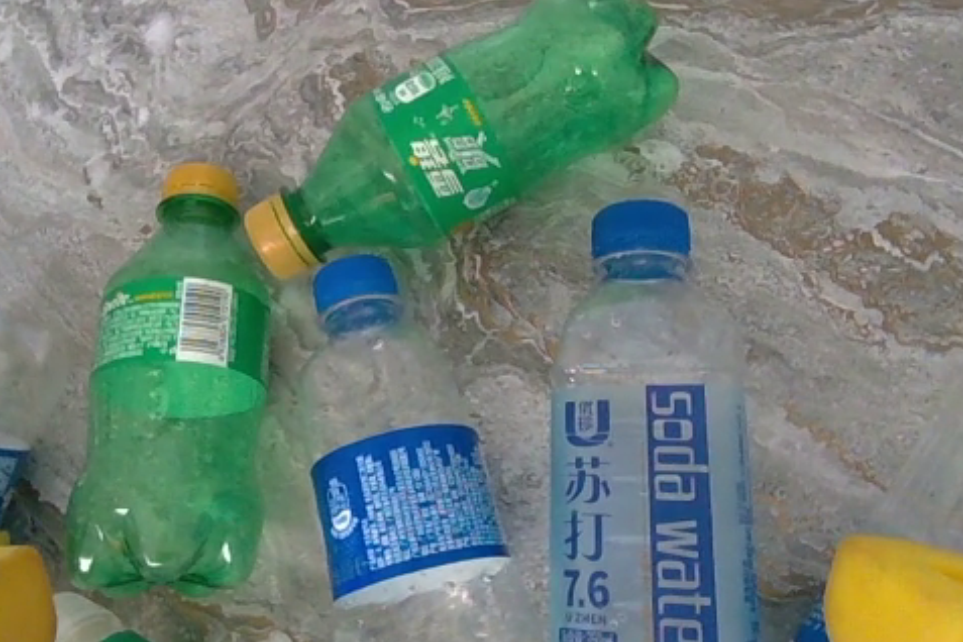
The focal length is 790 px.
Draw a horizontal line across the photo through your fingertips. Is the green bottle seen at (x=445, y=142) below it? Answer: no
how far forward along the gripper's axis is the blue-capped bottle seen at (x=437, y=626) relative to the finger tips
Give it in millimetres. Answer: 83 mm
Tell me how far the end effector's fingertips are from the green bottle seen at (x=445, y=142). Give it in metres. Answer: 0.186 m
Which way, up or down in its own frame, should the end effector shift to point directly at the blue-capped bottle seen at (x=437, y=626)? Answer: down
